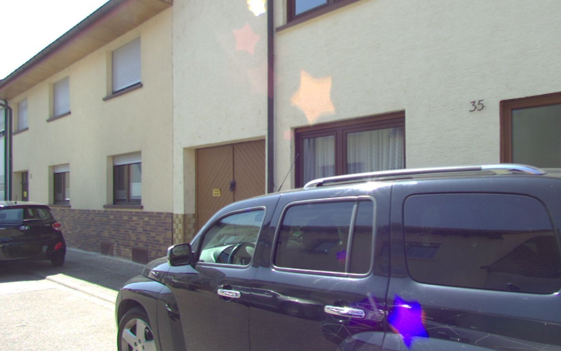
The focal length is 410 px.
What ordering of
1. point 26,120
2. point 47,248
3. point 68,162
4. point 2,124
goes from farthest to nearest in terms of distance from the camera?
1. point 2,124
2. point 26,120
3. point 68,162
4. point 47,248

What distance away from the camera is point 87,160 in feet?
39.2

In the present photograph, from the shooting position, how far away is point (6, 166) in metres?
17.8

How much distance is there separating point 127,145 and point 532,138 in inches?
347

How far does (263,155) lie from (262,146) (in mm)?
140

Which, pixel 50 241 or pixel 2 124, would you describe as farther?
pixel 2 124

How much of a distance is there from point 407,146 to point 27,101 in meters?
15.7

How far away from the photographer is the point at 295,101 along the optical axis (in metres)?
6.21

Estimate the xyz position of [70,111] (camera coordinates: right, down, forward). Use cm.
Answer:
(-626, -186, 1283)

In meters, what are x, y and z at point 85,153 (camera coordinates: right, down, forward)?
(-5.51, -0.59, 12.06)

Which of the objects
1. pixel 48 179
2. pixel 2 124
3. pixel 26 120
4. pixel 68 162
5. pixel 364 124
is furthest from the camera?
pixel 2 124

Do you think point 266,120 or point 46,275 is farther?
point 46,275

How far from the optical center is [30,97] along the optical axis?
51.9ft

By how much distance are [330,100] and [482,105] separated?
2.15 metres

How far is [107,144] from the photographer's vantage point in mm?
11002

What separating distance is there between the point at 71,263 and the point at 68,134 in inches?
190

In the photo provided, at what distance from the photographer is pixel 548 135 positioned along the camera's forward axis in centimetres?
394

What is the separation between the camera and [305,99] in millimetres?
6085

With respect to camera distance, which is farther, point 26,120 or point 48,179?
point 26,120

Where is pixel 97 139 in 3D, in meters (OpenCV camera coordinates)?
(-4.91, -0.95, 11.46)

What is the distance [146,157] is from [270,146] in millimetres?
4189

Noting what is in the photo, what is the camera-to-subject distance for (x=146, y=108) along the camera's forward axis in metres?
9.55

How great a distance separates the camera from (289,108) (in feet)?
20.7
